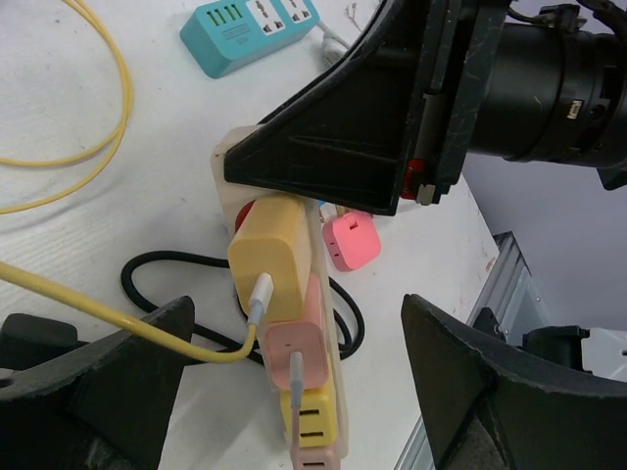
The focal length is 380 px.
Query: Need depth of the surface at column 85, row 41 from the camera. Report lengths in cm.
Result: Approx. 27.3cm.
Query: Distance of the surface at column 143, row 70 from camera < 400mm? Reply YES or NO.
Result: YES.
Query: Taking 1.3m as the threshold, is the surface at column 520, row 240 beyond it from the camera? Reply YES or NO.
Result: NO.
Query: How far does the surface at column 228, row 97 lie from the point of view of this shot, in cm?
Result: Approx. 34.7cm.
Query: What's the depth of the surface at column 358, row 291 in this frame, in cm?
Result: Approx. 40.6cm.
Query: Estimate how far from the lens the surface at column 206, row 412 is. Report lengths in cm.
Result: Approx. 27.4cm.
